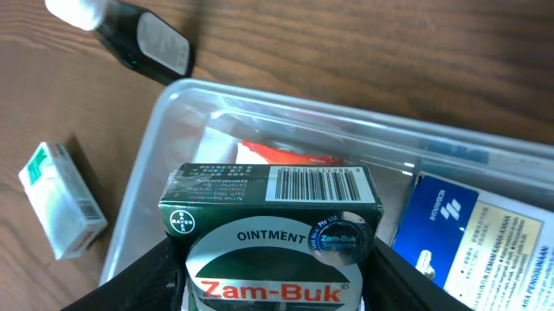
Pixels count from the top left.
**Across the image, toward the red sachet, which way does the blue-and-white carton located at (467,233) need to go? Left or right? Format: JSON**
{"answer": "left"}

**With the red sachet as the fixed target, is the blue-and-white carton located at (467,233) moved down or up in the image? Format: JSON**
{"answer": "up"}

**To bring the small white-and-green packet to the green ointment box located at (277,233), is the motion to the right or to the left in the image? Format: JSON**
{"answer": "right"}

